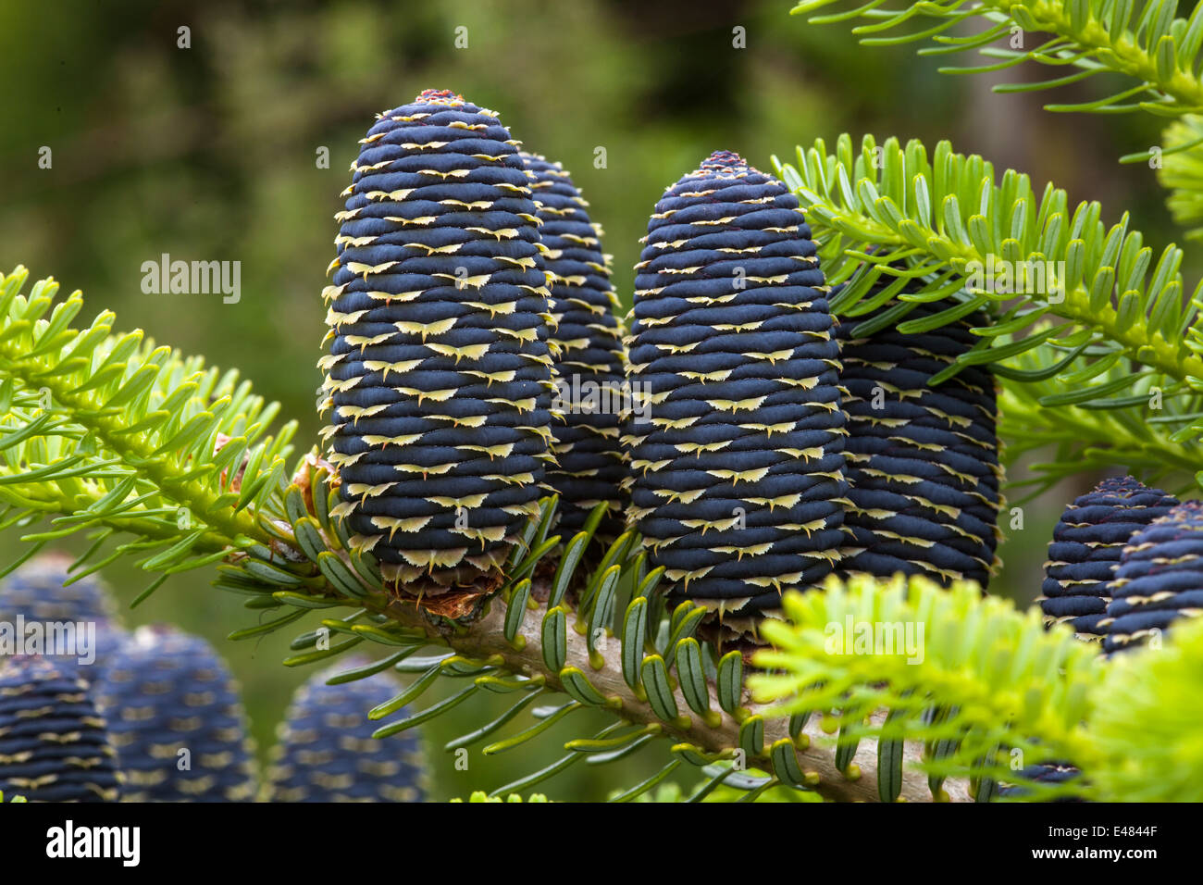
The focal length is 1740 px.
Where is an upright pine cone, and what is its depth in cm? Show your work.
Position in the image: (438, 343)
Edges: (434, 592), (438, 91)
Size in pixels = √((438 - 434)² + (592 - 91)²) = 501 px
Actual size ≈ 6.4 cm
Distance = focal length × actual size / size in pixels = 1740 × 6.4 / 501 = 22.2 cm
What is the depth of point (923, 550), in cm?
23.4
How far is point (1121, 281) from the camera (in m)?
0.246
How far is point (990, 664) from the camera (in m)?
0.172
